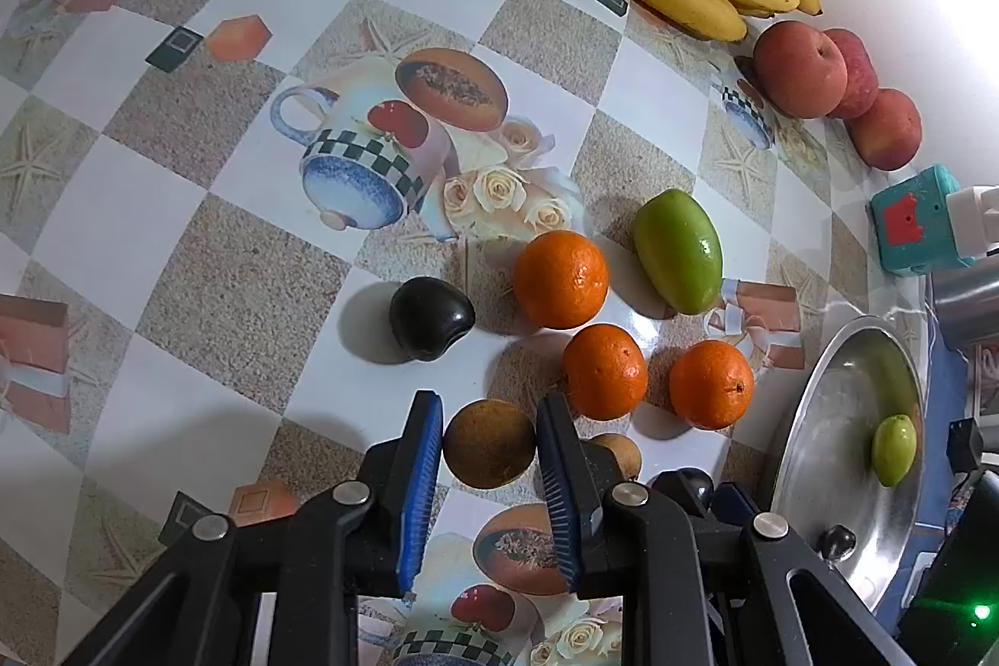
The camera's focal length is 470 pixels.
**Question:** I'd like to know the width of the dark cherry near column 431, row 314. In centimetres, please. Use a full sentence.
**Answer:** For the dark cherry near column 431, row 314, the width is 2.7 centimetres.

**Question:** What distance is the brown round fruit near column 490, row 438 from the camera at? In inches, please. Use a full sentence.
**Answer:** From the lens, the brown round fruit near column 490, row 438 is about 4.7 inches away.

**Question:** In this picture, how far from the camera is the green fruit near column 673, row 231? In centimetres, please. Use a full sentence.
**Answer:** The green fruit near column 673, row 231 appears at a camera distance of 18.1 centimetres.

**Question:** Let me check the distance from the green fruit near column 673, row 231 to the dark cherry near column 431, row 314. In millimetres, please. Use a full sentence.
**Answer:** The estimated distance from the dark cherry near column 431, row 314 to the green fruit near column 673, row 231 is 104 millimetres.

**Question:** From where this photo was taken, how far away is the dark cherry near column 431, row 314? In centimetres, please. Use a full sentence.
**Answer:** The range from the camera to the dark cherry near column 431, row 314 is 15.3 centimetres.

